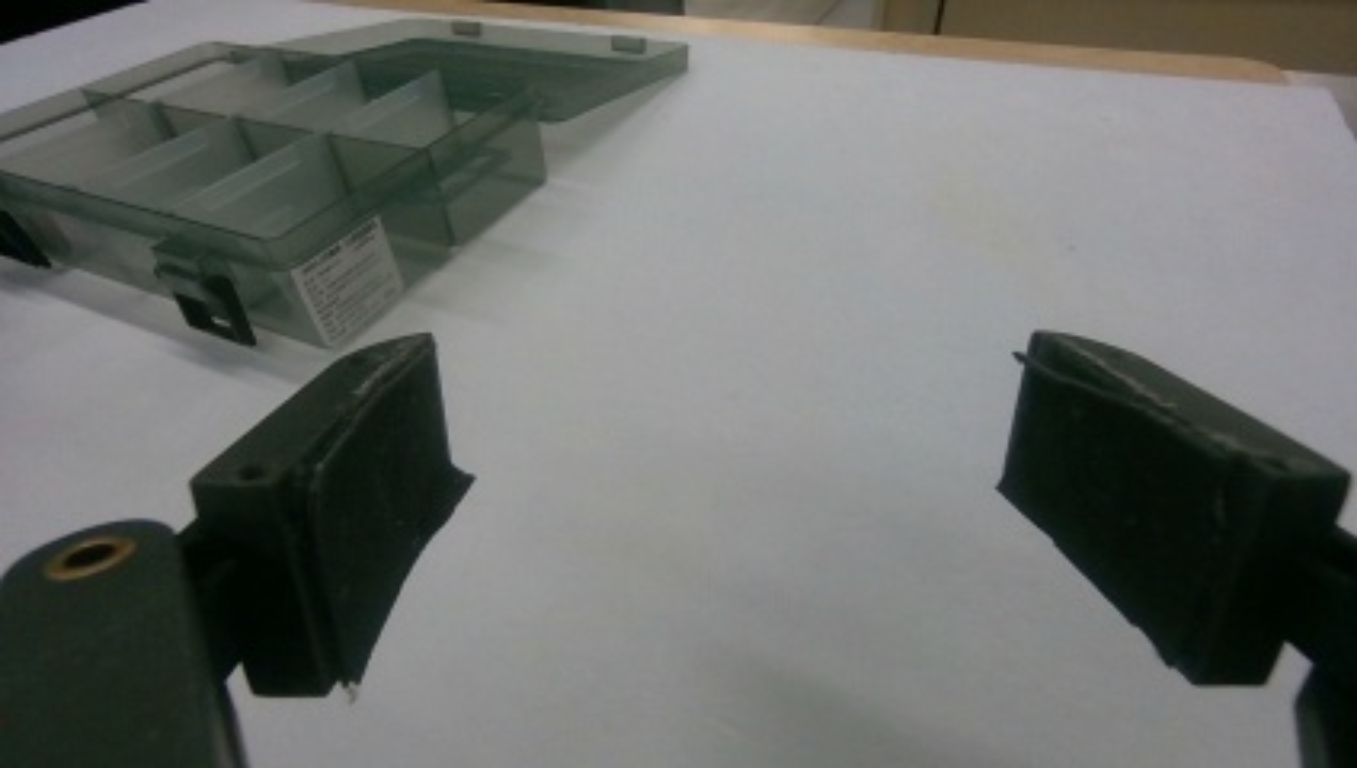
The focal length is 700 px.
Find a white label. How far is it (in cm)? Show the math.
Location: (347, 280)
Edge pixels: (307, 312), (393, 255)
Apparent span = sqrt((393 - 307)**2 + (312 - 255)**2) = 103 px
True span ~ 3.3 cm
Distance = focal length * true span / apparent span = 700 * 3.3 / 103 = 22.4 cm
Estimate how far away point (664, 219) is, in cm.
27.1
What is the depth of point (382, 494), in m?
0.081
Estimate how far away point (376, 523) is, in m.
0.079
